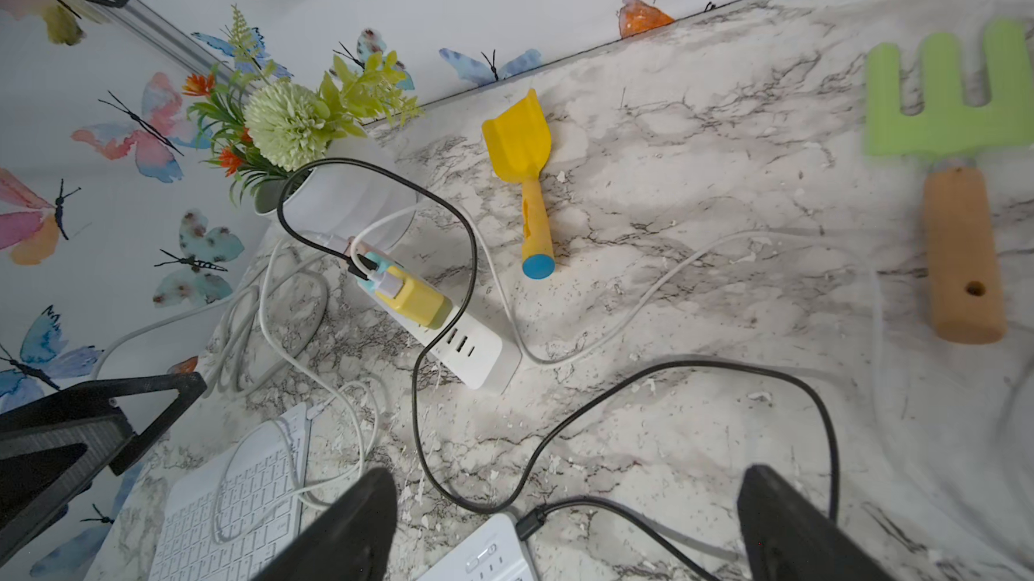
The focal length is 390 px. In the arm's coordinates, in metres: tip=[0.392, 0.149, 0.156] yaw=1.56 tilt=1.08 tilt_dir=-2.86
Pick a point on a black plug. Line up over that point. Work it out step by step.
Black plug: at (531, 524)
Spot straight below the gripper: (693, 509)
Gap right in the image ≈ -0.099 m
Gap up in the image ≈ -0.007 m
Image right, in the arm's axes = (cos(yaw), sin(yaw)) = (cos(1.56), sin(1.56)) = (0.011, 1.000)
Image up, in the arm's axes = (-sin(yaw), cos(yaw)) = (-1.000, 0.011)
Move = gap right * image right + gap up * image up = -0.099 * (0.011, 1.000) + (-0.007) * (-1.000, 0.011) = (0.006, -0.099) m
Target = tip + move = (0.392, 0.149) + (0.006, -0.099) = (0.398, 0.050) m
Length of the move = sqrt(0.006^2 + (-0.099)^2) = 0.099 m
Lined up already (within 0.02 m)? 0.099 >= 0.02, so no
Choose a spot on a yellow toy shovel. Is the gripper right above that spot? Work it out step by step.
Yellow toy shovel: at (521, 163)
Spot straight below the gripper: (693, 509)
Gap right in the image ≈ -0.121 m
Gap up in the image ≈ 0.284 m
Image right, in the arm's axes = (cos(yaw), sin(yaw)) = (cos(1.56), sin(1.56)) = (0.011, 1.000)
Image up, in the arm's axes = (-sin(yaw), cos(yaw)) = (-1.000, 0.011)
Move = gap right * image right + gap up * image up = -0.121 * (0.011, 1.000) + 0.284 * (-1.000, 0.011) = (-0.285, -0.118) m
Target = tip + move = (0.392, 0.149) + (-0.285, -0.118) = (0.107, 0.031) m
Length of the move = sqrt((-0.285)^2 + (-0.118)^2) = 0.308 m
Lined up (within 0.02 m)? 0.308 >= 0.02, so no
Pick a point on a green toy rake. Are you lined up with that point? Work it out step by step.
Green toy rake: at (951, 120)
Spot straight below the gripper: (693, 509)
Gap right in the image ≈ 0.173 m
Gap up in the image ≈ 0.175 m
Image right, in the arm's axes = (cos(yaw), sin(yaw)) = (cos(1.56), sin(1.56)) = (0.011, 1.000)
Image up, in the arm's axes = (-sin(yaw), cos(yaw)) = (-1.000, 0.011)
Move = gap right * image right + gap up * image up = 0.173 * (0.011, 1.000) + 0.175 * (-1.000, 0.011) = (-0.173, 0.175) m
Target = tip + move = (0.392, 0.149) + (-0.173, 0.175) = (0.219, 0.324) m
Length of the move = sqrt((-0.173)^2 + 0.175^2) = 0.246 m
Lined up (within 0.02 m)? 0.246 >= 0.02, so no
